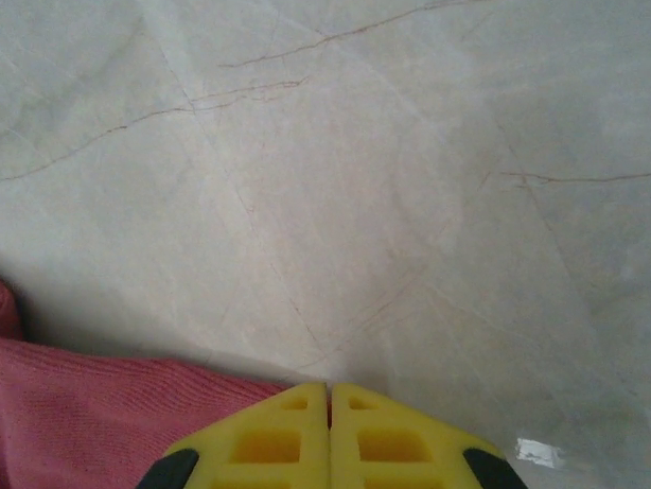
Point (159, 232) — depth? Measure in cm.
Somewhere near 11.3 centimetres.
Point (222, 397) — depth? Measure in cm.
Somewhere near 10.8 centimetres.
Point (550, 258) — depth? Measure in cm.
Somewhere near 7.9 centimetres.
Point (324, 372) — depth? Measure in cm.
Somewhere near 10.2 centimetres.
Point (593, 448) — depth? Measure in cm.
Somewhere near 8.2 centimetres.
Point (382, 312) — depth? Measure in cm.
Somewhere near 9.3 centimetres.
